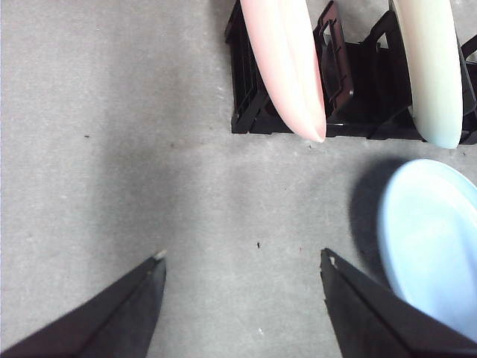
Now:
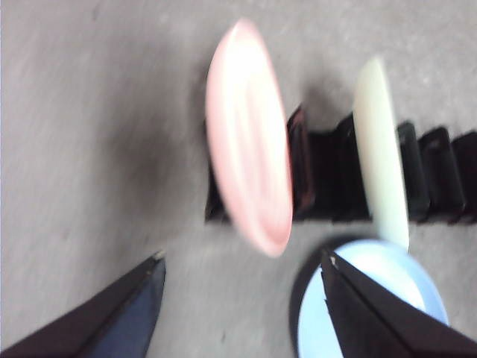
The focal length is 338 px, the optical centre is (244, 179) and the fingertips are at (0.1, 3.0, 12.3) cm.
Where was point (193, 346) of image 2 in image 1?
[226, 253]
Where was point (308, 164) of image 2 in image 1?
[343, 59]
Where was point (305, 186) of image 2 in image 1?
[341, 83]
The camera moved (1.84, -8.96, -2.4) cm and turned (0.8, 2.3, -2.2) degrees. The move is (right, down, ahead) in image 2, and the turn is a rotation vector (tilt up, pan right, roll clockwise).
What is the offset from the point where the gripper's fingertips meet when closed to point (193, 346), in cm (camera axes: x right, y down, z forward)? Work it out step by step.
Same point in image 1: (226, 253)
Lens distortion: small
Corrected for the turn = (226, 253) rotated by (-0.8, -2.3, 2.2) degrees = (209, 257)
Disparity in y = 257 - 346 = -89 px
Pixels from centre = 257 - 179 = 78 px
Depth = (focal length × move down - pixels from centre × move ahead) / disparity = (338 × (-8.96) - 78 × (-2.4)) / (-89) = (-3028.48 - (-187.2)) / (-89) = -2841.28 / (-89) = 31.9 cm
Right of the camera = (x - centre x) × depth / focal length = (193 - 244) × 31.9 / 338 = -4.8 cm
Down from the camera = (y - centre y) × depth / focal length = (346 - 179) × 31.9 / 338 = 15.8 cm
Offset = (right, down, depth) - fingertips = (-4.8, 15.8, 31.9) - (0.1, 3.0, 12.3) = (-4.9, 12.8, 19.6) cm
Is that point where the fingertips would close? no
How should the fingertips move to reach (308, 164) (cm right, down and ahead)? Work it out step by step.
Same point in image 1: (343, 59)
Lens distortion: small
Corrected for the turn = (343, 59) rotated by (-0.8, -2.3, 2.2) degrees = (332, 69)
Disparity in y = 69 - 164 = -95 px
Pixels from centre = 69 - 179 = -110 px
Depth = (focal length × move down - pixels from centre × move ahead) / disparity = (338 × (-8.96) - (-110) × (-2.4)) / (-95) = (-3028.48 - 264) / (-95) = -3292.48 / (-95) = 34.7 cm
Right of the camera = (x - centre x) × depth / focal length = (308 - 244) × 34.7 / 338 = 6.6 cm
Down from the camera = (y - centre y) × depth / focal length = (164 - 179) × 34.7 / 338 = -1.5 cm
Offset = (right, down, depth) - fingertips = (6.6, -1.5, 34.7) - (0.1, 3.0, 12.3) = (6.5, -4.5, 22.4) cm
Is that point where the fingertips would close? no
